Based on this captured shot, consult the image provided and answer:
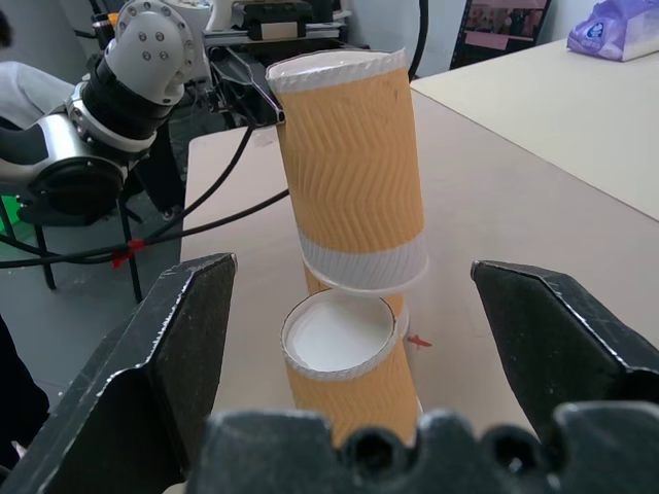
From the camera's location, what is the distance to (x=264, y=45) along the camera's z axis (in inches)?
7.83

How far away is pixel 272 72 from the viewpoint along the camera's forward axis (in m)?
0.16

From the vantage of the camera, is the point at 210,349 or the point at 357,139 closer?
the point at 210,349

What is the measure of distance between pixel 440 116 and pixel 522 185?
0.738ft

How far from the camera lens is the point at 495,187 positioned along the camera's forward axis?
40.7cm

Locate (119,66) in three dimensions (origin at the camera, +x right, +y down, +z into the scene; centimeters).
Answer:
(-13.9, -11.8, 27.8)

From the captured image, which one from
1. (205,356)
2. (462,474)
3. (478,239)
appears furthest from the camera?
(478,239)

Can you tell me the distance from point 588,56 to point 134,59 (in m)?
0.73

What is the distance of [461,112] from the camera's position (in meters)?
0.58

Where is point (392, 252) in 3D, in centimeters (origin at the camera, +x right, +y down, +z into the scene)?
(2.8, 0.5, 16.8)

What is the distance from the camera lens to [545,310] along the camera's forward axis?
7.3 cm

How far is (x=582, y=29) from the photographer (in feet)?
2.28

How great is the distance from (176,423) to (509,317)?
67 mm

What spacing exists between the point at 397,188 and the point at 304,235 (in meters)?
0.05

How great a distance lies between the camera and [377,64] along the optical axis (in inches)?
5.56

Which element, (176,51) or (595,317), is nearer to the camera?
(595,317)

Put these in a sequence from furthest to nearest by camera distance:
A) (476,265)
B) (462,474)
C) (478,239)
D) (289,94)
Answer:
(478,239)
(289,94)
(476,265)
(462,474)

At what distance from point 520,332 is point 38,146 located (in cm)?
34.7

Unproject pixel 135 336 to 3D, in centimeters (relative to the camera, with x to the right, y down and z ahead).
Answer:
(-2.9, 1.5, 6.2)

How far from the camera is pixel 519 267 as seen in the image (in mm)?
87

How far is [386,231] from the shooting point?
164mm

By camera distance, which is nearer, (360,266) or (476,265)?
(476,265)
